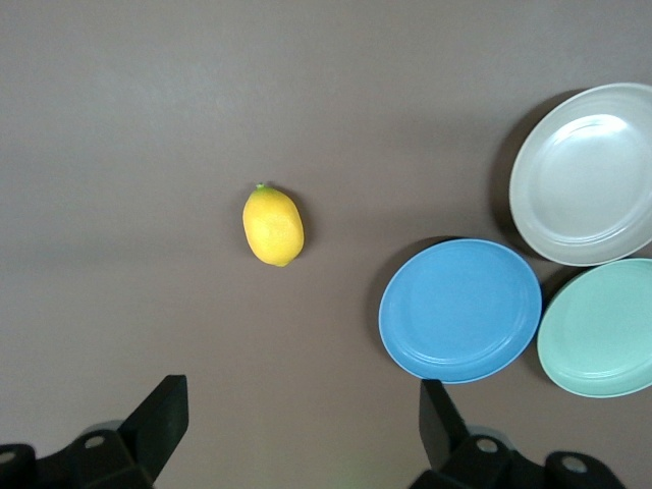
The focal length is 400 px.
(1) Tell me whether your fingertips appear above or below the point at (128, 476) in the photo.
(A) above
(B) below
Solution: (A) above
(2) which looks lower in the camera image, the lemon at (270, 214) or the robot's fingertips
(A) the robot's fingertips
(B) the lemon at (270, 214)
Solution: (A) the robot's fingertips
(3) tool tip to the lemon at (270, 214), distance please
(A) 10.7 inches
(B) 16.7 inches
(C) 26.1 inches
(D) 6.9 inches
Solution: (A) 10.7 inches
